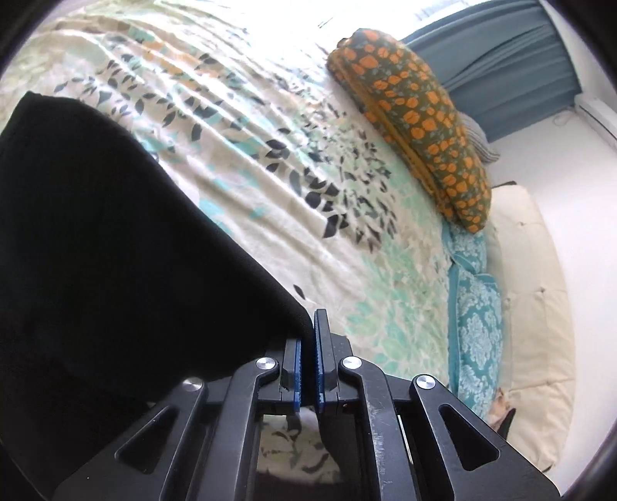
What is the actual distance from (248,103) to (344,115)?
0.349 metres

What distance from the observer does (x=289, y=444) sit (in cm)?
21.7

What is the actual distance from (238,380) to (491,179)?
7.037 ft

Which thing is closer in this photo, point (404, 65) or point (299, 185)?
point (299, 185)

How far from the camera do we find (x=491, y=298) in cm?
75.6

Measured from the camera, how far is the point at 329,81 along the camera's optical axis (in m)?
0.604

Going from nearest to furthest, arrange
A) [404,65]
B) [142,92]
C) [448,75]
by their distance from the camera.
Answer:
[142,92], [404,65], [448,75]

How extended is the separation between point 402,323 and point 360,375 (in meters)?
0.458

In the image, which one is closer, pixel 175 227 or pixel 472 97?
pixel 175 227

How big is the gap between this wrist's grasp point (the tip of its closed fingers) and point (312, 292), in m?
0.192

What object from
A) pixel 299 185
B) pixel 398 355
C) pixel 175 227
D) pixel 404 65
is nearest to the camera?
pixel 175 227

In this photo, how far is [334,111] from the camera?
54.8 cm

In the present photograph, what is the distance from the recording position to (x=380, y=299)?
0.439 m

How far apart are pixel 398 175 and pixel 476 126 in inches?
59.19

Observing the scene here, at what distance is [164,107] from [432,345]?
2.469 feet

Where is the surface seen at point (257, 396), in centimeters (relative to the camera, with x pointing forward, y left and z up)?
(6.1, 1.5, -4.2)

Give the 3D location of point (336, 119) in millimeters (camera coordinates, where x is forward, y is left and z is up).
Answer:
(541, -81, 352)

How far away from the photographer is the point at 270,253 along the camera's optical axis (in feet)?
0.954

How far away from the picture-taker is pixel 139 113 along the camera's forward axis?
0.660ft

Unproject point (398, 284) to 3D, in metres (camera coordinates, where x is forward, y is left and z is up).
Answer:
(0.504, -0.208, -0.065)

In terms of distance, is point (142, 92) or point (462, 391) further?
point (462, 391)

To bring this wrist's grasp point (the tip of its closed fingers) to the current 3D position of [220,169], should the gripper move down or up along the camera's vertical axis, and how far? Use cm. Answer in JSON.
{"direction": "up", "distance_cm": 14.1}

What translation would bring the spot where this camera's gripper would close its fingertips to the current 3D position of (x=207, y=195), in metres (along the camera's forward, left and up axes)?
(0.118, 0.111, 0.103)

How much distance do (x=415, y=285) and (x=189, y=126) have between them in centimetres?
58.3

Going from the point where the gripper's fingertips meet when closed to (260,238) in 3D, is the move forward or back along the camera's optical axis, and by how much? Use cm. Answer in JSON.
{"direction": "forward", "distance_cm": 15.5}

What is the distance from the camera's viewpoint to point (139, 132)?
0.201 m

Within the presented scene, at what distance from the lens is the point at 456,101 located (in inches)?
56.25
